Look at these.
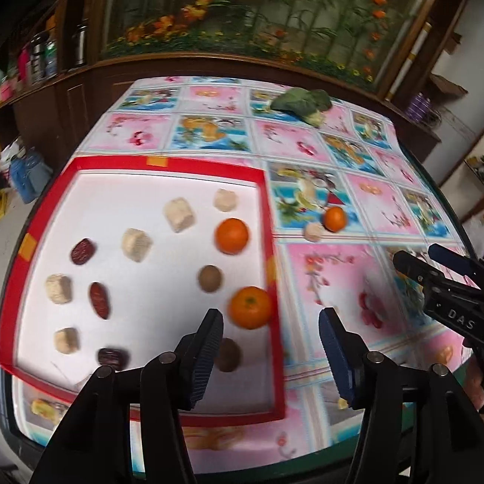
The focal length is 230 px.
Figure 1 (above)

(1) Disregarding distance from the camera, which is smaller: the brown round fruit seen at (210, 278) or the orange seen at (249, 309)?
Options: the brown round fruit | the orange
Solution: the brown round fruit
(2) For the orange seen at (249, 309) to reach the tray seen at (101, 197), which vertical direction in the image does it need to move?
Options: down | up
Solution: up
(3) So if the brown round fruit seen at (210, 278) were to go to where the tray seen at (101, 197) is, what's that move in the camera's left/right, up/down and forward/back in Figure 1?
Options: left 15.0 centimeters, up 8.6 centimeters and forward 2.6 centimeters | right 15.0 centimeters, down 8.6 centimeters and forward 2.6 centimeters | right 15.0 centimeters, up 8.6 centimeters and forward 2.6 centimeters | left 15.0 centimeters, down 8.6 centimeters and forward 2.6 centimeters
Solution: left 15.0 centimeters, up 8.6 centimeters and forward 2.6 centimeters
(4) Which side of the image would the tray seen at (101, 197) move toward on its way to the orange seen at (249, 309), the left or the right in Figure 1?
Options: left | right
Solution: right
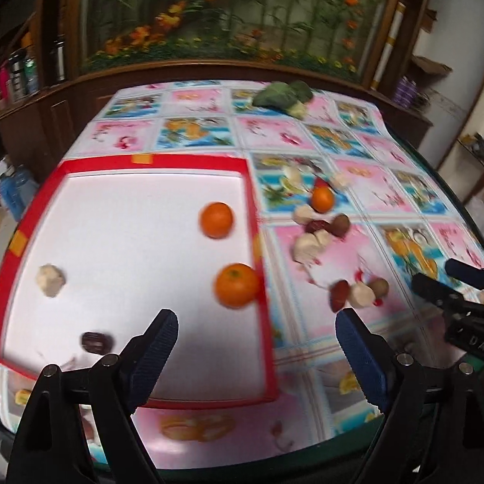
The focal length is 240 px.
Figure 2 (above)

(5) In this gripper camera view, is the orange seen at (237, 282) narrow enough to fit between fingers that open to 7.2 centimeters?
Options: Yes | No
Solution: Yes
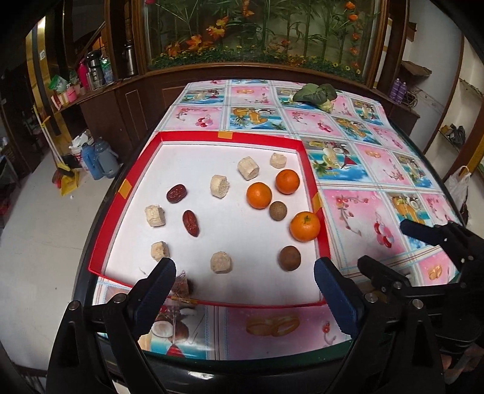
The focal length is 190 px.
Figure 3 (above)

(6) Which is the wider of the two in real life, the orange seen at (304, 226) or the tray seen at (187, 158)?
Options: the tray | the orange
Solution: the tray
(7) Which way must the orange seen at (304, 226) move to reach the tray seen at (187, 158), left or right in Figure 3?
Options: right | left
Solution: left
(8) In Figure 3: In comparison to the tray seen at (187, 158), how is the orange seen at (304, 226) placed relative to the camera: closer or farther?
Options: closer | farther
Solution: closer
